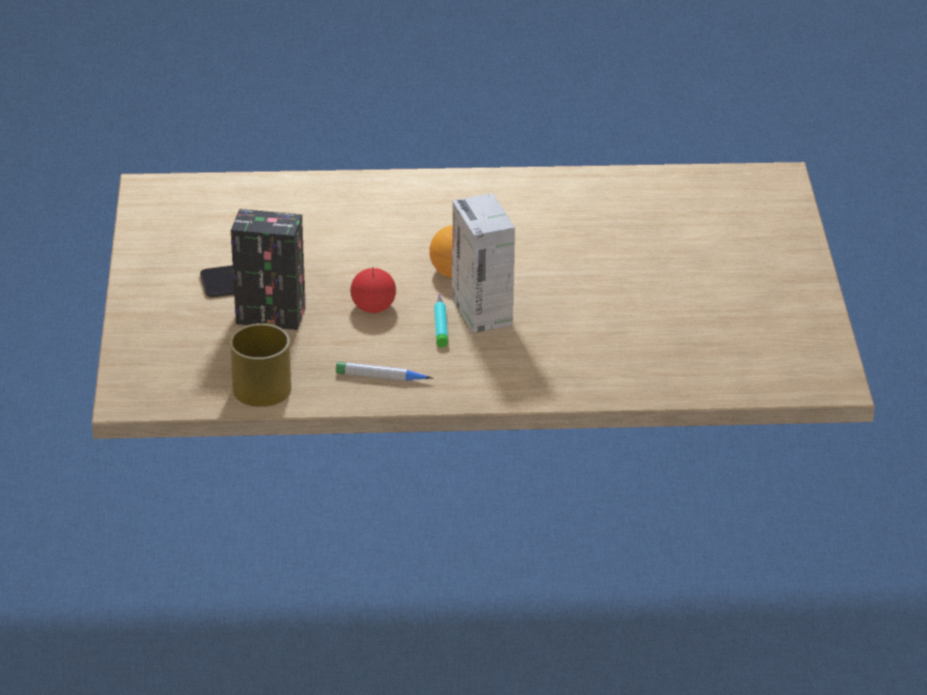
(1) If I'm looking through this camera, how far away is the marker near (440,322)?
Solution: 11.9 ft.
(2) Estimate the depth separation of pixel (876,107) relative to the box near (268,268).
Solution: 6.7 ft.
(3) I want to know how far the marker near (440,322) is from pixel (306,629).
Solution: 2.8 ft.
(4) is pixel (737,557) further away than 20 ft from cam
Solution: No.
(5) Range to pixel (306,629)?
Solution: 14.0 ft.
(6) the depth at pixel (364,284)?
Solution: 11.9 ft.
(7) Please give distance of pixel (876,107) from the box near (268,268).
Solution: 7.9 ft.
